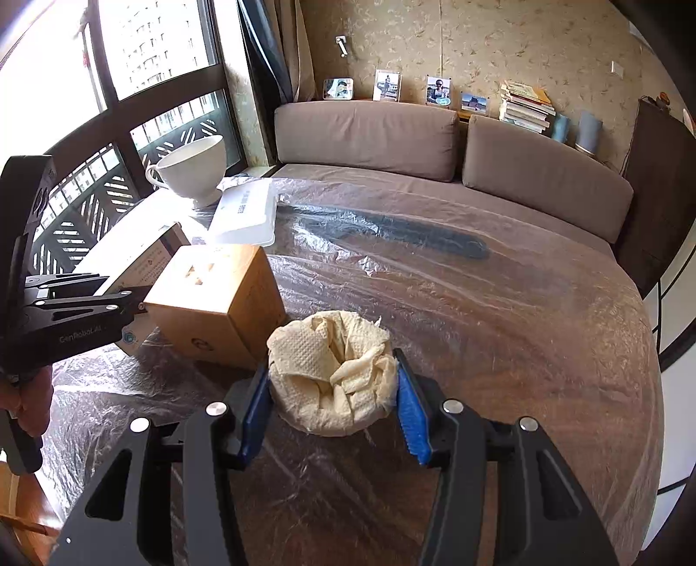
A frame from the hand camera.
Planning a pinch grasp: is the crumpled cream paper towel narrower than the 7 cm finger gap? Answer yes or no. yes
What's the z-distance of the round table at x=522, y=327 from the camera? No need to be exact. Looks like 15 cm.
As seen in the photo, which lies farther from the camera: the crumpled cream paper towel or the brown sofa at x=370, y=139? The brown sofa is deeper.
